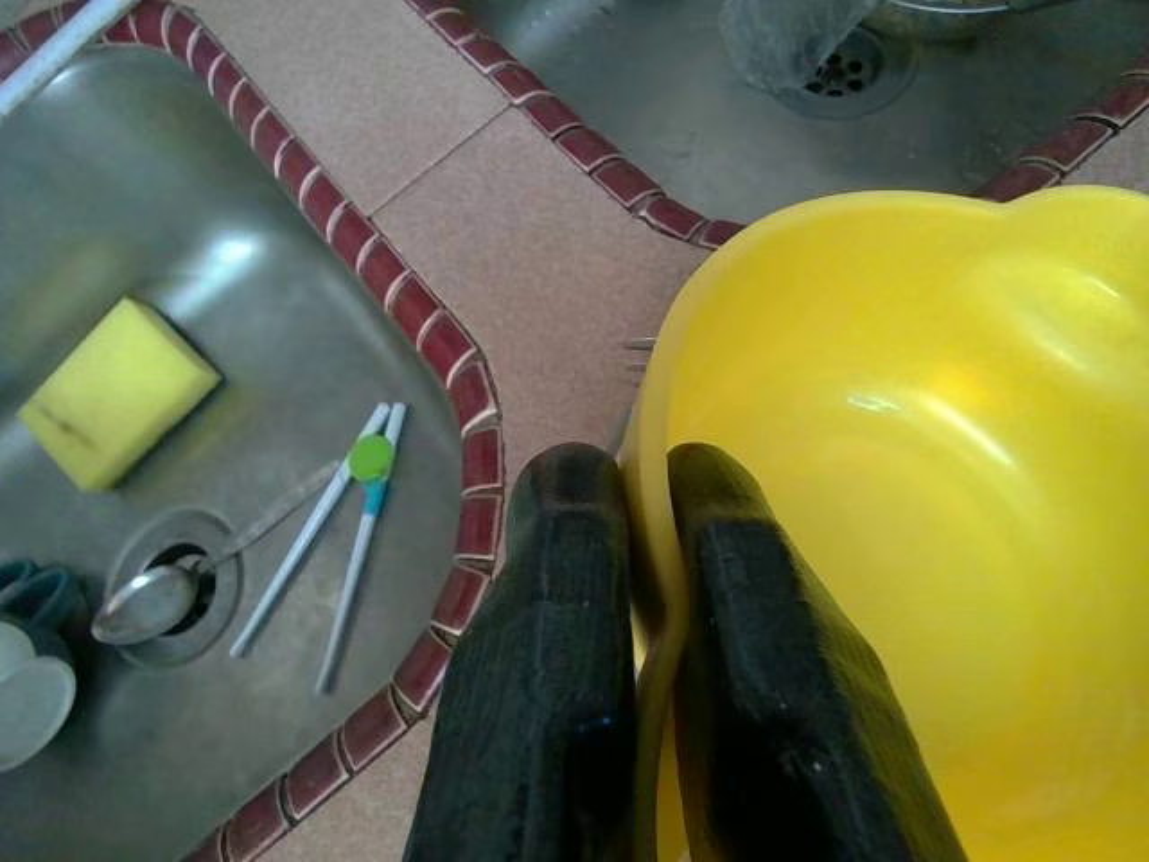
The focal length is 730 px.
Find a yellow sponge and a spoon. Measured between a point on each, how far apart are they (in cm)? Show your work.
Yellow sponge: pixel (114, 388), depth ≈ 40.2 cm
Spoon: pixel (153, 598), depth ≈ 39.0 cm
Offset across the image ≈ 11.8 cm
Depth offset = 40.2 - 39.0 = 1.2 cm
Total distance = √(offset across the image² + depth offset²) = √(11.8² + 1.2²) = 11.9 cm
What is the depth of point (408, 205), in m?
0.237
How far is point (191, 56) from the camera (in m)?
0.286
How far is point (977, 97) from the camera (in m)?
0.379
